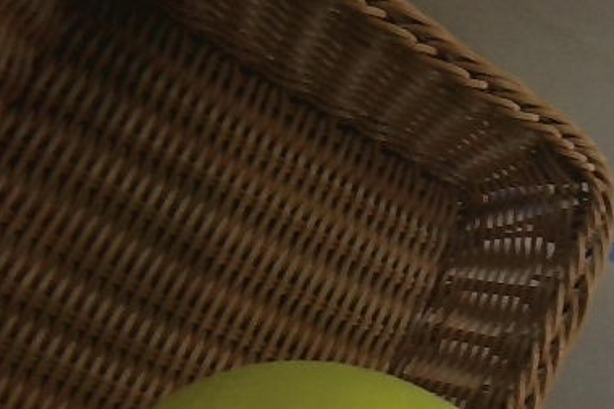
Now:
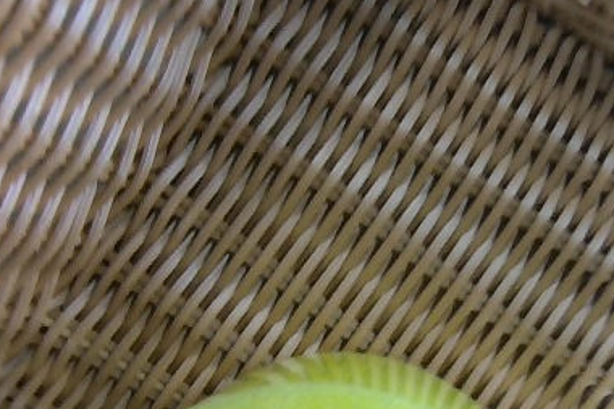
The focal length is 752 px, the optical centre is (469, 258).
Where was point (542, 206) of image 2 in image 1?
[258, 193]
